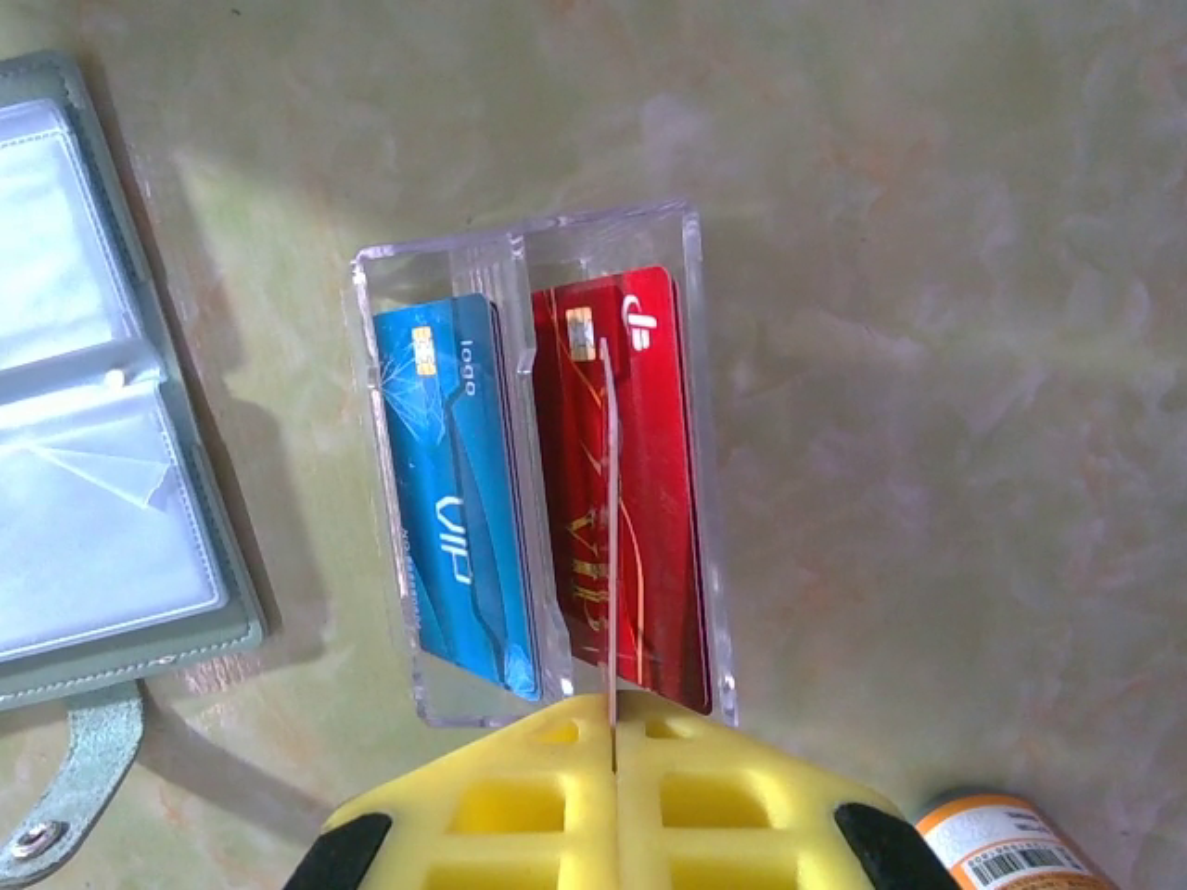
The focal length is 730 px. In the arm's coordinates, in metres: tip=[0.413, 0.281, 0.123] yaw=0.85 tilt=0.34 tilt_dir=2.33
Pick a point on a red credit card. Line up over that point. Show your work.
Red credit card: at (640, 503)
Spot straight below the gripper: (601, 603)
Offset right in the image ≈ 0.008 m
Offset up in the image ≈ 0.020 m
Image right, in the arm's axes = (cos(yaw), sin(yaw)) = (cos(0.85), sin(0.85)) = (0.660, 0.751)
Image up, in the arm's axes = (-sin(yaw), cos(yaw)) = (-0.751, 0.660)
Move = offset right × image right + offset up × image up = 0.008 × (0.660, 0.751) + 0.020 × (-0.751, 0.660) = (-0.010, 0.019) m
New position = tip + move = (0.413, 0.281) + (-0.010, 0.019) = (0.403, 0.300) m
Length of the move = √((-0.010)² + 0.019²) = 0.021 m
Lined up to begin with (within 0.02 m)? 0.021 ≥ 0.02, so no
